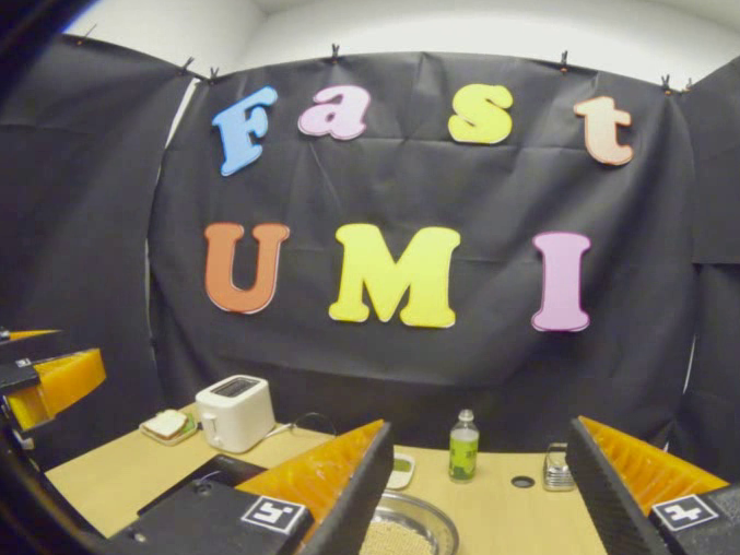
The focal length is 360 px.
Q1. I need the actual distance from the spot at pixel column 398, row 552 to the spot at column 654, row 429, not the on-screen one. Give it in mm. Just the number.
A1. 875

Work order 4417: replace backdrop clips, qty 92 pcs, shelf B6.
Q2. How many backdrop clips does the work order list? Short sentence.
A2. The work order lists 92 pcs of backdrop clips.

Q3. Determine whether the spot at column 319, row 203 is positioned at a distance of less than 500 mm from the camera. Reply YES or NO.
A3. NO

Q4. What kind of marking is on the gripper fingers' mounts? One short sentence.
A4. They carry square black-and-white fiducial-style tags.

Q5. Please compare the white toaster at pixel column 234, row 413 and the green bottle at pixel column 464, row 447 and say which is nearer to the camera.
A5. green bottle

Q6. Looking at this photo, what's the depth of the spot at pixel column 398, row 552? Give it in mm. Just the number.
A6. 425

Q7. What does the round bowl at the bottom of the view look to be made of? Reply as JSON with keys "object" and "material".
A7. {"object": "round bowl", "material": "metal"}

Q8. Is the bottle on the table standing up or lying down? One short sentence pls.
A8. The bottle is standing upright.

